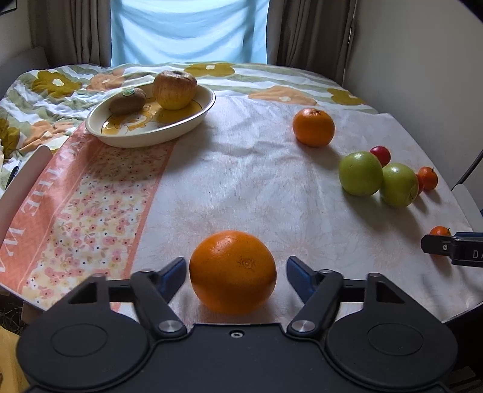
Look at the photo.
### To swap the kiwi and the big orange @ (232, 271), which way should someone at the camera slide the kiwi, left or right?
right

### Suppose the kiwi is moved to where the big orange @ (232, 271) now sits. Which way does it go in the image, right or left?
right

